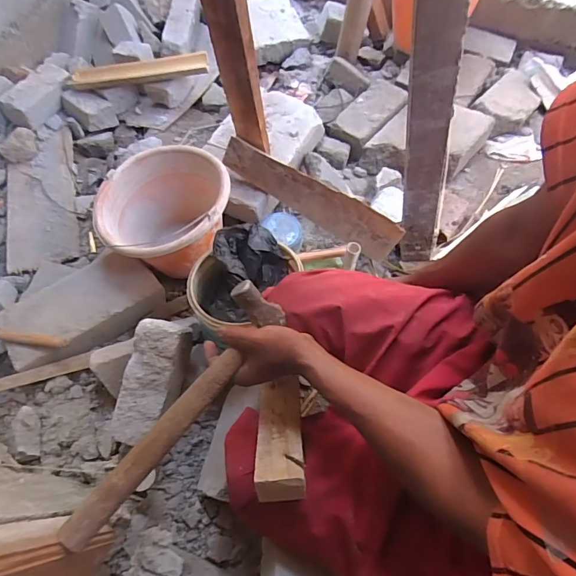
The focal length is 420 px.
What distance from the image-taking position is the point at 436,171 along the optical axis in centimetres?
72.7

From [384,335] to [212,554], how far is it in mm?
448

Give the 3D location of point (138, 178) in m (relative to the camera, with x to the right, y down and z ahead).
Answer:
(-0.301, -0.217, 0.853)

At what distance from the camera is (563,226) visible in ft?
1.044

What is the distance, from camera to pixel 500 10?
1.153m

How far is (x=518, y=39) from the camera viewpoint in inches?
46.04

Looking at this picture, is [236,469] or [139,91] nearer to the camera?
[236,469]

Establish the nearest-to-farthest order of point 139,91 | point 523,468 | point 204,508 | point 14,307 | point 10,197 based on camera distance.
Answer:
point 523,468 → point 204,508 → point 14,307 → point 10,197 → point 139,91

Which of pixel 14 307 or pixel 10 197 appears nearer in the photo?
pixel 14 307

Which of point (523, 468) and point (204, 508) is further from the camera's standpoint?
point (204, 508)

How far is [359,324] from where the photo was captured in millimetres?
499

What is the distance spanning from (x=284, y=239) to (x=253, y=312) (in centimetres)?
39.3

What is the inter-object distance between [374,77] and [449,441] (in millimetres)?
1073

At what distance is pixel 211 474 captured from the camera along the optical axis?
2.116 feet

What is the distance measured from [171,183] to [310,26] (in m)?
0.754

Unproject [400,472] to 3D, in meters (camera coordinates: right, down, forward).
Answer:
(0.102, 0.170, 0.380)

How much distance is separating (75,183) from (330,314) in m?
0.792

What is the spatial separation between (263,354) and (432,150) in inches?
17.27

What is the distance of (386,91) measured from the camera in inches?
43.45

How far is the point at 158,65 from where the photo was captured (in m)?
1.041

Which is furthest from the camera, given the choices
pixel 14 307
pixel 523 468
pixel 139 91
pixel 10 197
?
pixel 139 91

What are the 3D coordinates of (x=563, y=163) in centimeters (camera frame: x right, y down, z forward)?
(21.8, -9.8, 34.7)

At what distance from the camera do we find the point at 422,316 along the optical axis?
50.9cm
